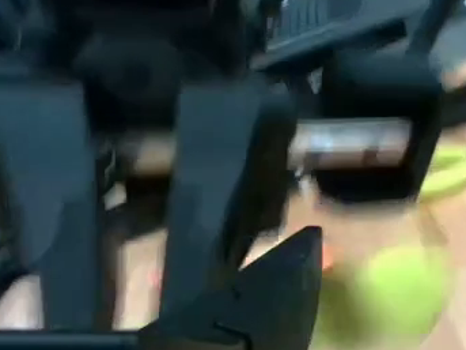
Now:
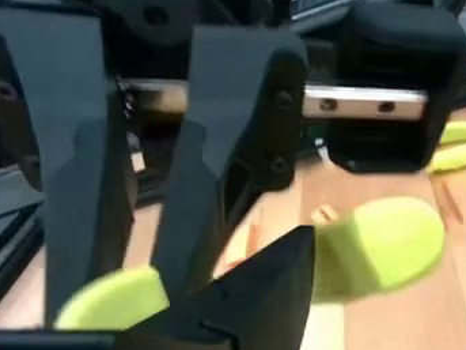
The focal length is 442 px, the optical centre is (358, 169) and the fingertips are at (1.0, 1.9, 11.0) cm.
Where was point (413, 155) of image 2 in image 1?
[398, 193]
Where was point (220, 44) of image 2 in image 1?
[207, 105]
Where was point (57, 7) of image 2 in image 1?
[35, 76]
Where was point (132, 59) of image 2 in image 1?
[112, 114]
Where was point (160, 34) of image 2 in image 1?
[142, 93]
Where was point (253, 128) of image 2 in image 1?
[243, 185]
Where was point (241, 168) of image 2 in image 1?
[233, 220]
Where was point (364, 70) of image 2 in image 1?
[346, 112]
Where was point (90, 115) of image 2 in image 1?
[76, 183]
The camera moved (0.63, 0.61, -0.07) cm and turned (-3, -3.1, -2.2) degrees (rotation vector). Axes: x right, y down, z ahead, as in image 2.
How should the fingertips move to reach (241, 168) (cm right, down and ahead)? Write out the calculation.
Match in image 1: (233, 220)
Lens distortion: small
Without the rotation = (233, 220) rotated by (3, 3.1, 2.2) degrees = (258, 192)
Shift in y = 192 - 168 = 24 px
Pixels from centre = 192 - 169 = 23 px
Depth = (focal length · move down - pixels from centre · move ahead) / shift = (442 · 0.61 - 23 · (-0.07)) / 24 = (269.62 - (-1.61)) / 24 = 271.23 / 24 = 11.3 cm
Right of the camera = (x - centre x) · depth / focal length = (241 - 358) · 11.3 / 442 = -3.0 cm
Down from the camera = (y - centre y) · depth / focal length = (168 - 169) · 11.3 / 442 = 0.0 cm
From the fingertips = (right, down, depth) - fingertips = (-3.0, 0.0, 11.3) - (1.0, 1.9, 11.0) = (-4.0, -1.9, 0.3) cm
Between the fingers? maybe
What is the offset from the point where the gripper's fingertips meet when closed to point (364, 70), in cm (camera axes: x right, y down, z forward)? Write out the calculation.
Match in image 1: (346, 112)
Lens distortion: small
Without the rotation = (346, 112) rotated by (3, 3.1, 2.2) degrees = (373, 88)
Shift in y = 88 - 70 = 18 px
Pixels from centre = 88 - 169 = -81 px
Depth = (focal length · move down - pixels from centre · move ahead) / shift = (442 · 0.61 - (-81) · (-0.07)) / 18 = (269.62 - 5.67) / 18 = 263.95 / 18 = 14.7 cm
Right of the camera = (x - centre x) · depth / focal length = (364 - 358) · 14.7 / 442 = 0.2 cm
Down from the camera = (y - centre y) · depth / focal length = (70 - 169) · 14.7 / 442 = -3.3 cm
From the fingertips = (right, down, depth) - fingertips = (0.2, -3.3, 14.7) - (1.0, 1.9, 11.0) = (-0.8, -5.2, 3.7) cm
Between the fingers? no
